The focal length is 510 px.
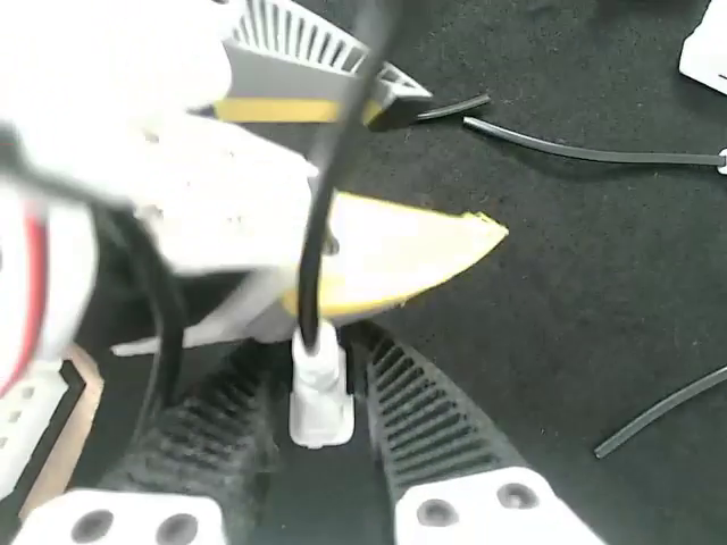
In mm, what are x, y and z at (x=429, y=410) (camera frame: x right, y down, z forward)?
(14, 27, 97)

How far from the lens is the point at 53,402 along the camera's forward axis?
0.726 ft

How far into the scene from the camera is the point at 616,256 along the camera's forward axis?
0.246m

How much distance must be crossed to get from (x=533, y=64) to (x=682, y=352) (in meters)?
0.156

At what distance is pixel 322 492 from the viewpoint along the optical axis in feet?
0.722

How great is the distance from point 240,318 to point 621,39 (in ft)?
0.856

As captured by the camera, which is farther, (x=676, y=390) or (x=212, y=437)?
(x=676, y=390)

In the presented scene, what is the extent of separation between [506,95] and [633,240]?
9.3cm

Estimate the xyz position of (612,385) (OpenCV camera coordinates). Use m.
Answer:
(0.116, 0.055, 0.236)

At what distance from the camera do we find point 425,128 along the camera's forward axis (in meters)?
0.252

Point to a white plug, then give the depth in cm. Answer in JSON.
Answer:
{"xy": [319, 410], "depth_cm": 11.4}

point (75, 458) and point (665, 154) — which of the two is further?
point (665, 154)

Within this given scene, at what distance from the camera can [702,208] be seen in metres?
0.253

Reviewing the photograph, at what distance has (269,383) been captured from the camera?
10.5 centimetres

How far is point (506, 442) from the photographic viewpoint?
8.9 centimetres

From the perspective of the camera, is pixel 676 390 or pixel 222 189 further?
pixel 676 390

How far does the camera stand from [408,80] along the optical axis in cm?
14.4

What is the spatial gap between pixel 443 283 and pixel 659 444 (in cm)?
12.0
